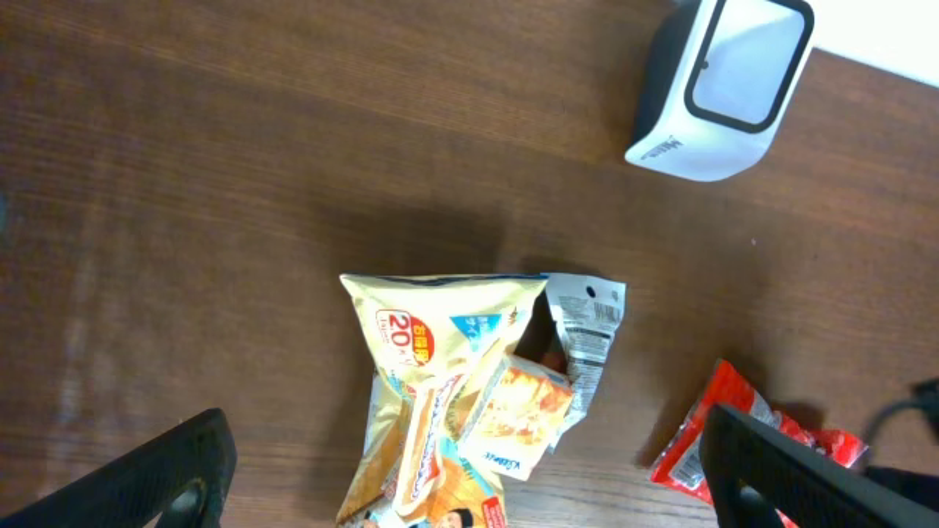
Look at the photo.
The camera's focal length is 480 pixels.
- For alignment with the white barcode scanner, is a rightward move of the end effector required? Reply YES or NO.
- YES
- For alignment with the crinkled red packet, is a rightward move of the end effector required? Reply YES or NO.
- YES
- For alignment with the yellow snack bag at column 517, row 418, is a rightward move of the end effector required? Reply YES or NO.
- YES
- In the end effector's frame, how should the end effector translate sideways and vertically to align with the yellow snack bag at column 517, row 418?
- right 3.0 cm, down 15.4 cm
